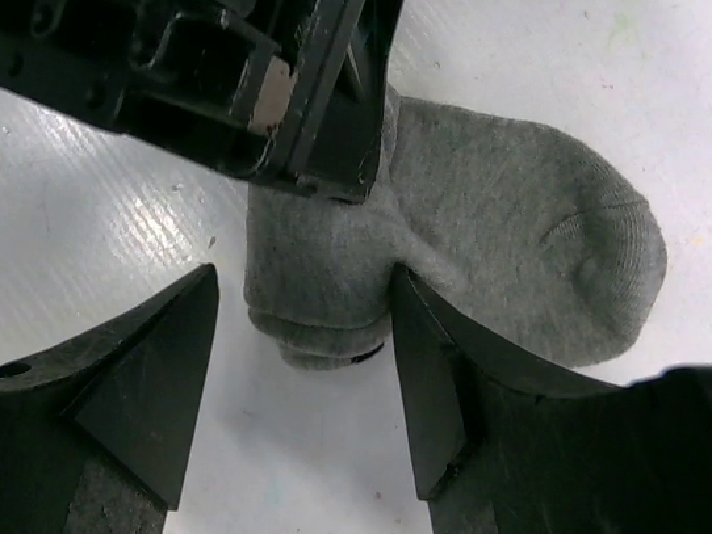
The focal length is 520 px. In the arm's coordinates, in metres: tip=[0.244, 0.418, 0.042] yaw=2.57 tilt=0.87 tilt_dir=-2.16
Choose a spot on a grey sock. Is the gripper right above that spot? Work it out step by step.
Grey sock: pixel (524, 228)
Going straight down, the gripper lands at: (302, 280)
Offset right in the picture ≈ 0.072 m
Offset up in the picture ≈ 0.014 m
Picture right, in the arm's axes = (cos(yaw), sin(yaw)) = (cos(2.57), sin(2.57)) = (-0.841, 0.541)
Picture up, in the arm's axes = (-sin(yaw), cos(yaw)) = (-0.541, -0.841)
Move = offset right · picture right + offset up · picture up = 0.072 · (-0.841, 0.541) + 0.014 · (-0.541, -0.841) = (-0.068, 0.027) m
Target = tip + move = (0.244, 0.418) + (-0.068, 0.027) = (0.176, 0.445) m
Distance to move = √((-0.068)² + 0.027²) = 0.073 m
Lined up (within 0.02 m)? 0.073 ≥ 0.02, so no
